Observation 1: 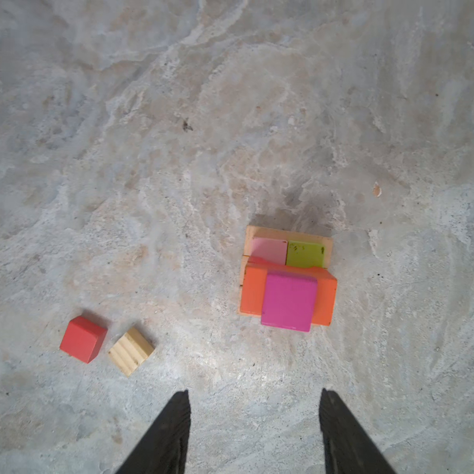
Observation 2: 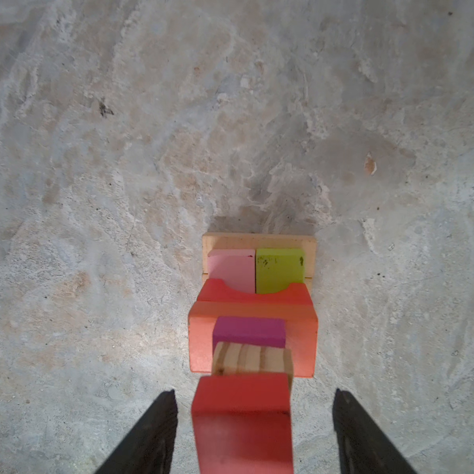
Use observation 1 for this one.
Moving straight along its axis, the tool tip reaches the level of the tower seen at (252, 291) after 8cm.
